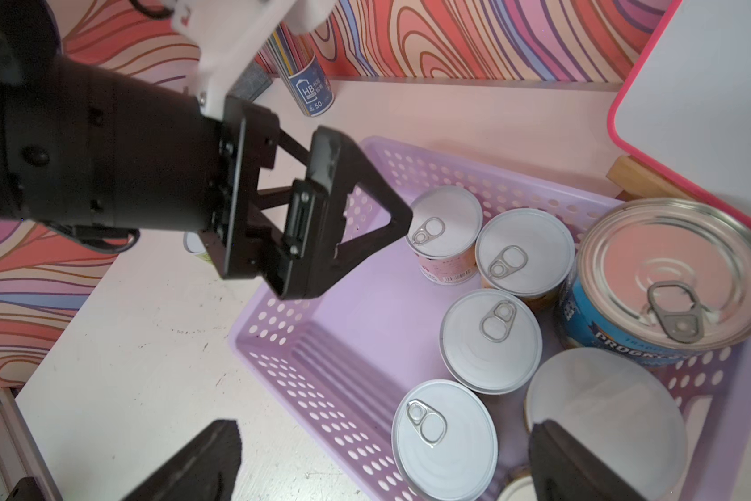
Relative to my fingertips, how far to the side is the pink-labelled can near (446, 209)?
A: right by 2 inches
B: left by 2 inches
A
Relative to my fingertips, how far to the side is the lavender basket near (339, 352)?
A: left by 2 inches
B: right by 2 inches
A
